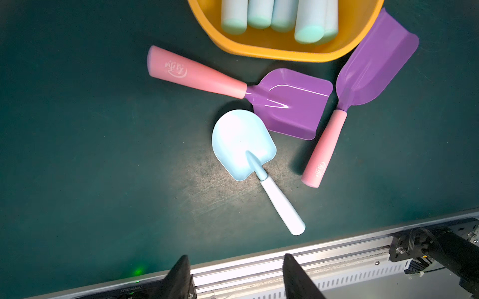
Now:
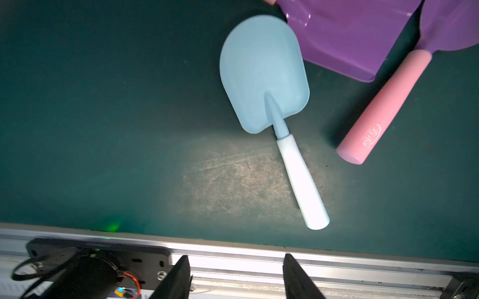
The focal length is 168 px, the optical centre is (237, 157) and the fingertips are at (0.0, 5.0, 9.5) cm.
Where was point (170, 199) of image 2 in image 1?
[186, 238]
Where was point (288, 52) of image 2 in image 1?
[257, 127]
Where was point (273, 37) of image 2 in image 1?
[245, 120]
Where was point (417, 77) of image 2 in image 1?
[341, 127]
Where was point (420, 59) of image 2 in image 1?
[340, 116]
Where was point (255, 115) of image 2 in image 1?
[241, 167]
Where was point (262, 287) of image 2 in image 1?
[267, 282]
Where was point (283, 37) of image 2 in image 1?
[252, 120]
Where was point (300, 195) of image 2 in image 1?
[282, 214]
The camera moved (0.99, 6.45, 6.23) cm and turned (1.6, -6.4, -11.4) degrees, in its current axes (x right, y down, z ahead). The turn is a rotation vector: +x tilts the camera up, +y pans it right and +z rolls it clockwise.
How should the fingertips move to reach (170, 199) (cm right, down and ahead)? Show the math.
Same point in image 1: (186, 238)
Lens distortion: small, but non-square pixels can throw off triangulation
Depth ≈ 21.5 cm
Right of the camera ≈ -8.5 cm
Down from the camera ≈ 5.0 cm
Offset = (right, down, depth) − fingertips = (-8.5, 5.0, 21.5) − (0.0, 5.0, 9.5) = (-8.5, 0.0, 12.0) cm
Is that point where the fingertips would close? no
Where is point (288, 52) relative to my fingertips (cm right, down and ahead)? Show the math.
Same point in image 1: (257, 127)
Lens distortion: small
With the camera's turn undone = (257, 127) rotated by (-1.6, 6.4, 11.4) degrees = (281, 138)
Disparity in y = 138 − 52 = 86 px
Pixels from centre = 138 − 157 = -19 px
Depth = (focal length × move down − pixels from centre × move ahead) / disparity = (168 × 6.45 − (-19) × 6.23) / 86 = (1083.6 − (-118.37)) / 86 = 1201.97 / 86 = 14.0 cm
Right of the camera ≈ 4.3 cm
Down from the camera ≈ -8.2 cm
Offset = (right, down, depth) − fingertips = (4.3, -8.2, 14.0) − (0.0, 5.0, 9.5) = (4.3, -13.2, 4.5) cm
Is that point where the fingertips would close? no
